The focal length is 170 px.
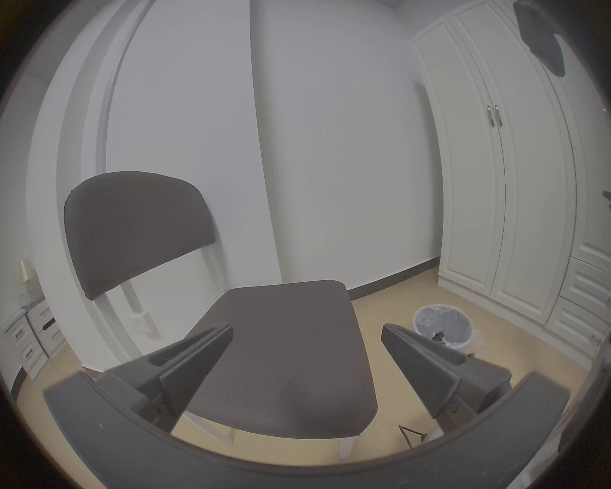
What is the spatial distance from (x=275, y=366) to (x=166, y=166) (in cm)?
61.8

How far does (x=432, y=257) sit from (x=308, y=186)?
123.0cm

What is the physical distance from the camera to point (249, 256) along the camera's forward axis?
1.774 feet

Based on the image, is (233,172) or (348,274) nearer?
(233,172)

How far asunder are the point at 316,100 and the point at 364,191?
0.581 metres

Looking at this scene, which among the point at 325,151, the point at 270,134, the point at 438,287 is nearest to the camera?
the point at 270,134

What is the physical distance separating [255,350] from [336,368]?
14.7cm

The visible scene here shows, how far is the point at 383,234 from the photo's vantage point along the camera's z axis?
1.002m

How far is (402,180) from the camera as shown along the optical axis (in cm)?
95.5

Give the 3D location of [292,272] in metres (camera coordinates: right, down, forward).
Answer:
(-0.066, 0.152, 0.897)

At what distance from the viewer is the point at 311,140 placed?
760mm

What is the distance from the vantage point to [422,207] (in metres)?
1.052

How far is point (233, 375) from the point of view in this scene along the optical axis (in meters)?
0.207

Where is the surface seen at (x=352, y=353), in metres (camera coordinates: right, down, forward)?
(0.075, 0.171, 0.226)

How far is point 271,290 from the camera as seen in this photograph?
47.0 cm

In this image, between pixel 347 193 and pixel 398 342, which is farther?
pixel 347 193

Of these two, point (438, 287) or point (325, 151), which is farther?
point (438, 287)

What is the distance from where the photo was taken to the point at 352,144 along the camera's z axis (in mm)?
818

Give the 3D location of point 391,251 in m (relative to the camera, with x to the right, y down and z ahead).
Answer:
(0.603, 0.046, 1.055)

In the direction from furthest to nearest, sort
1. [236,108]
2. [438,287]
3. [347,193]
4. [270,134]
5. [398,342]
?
[438,287], [347,193], [270,134], [236,108], [398,342]

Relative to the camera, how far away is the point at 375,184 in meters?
0.911

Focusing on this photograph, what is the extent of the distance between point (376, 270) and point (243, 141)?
103.4 cm

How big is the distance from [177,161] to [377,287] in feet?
4.184
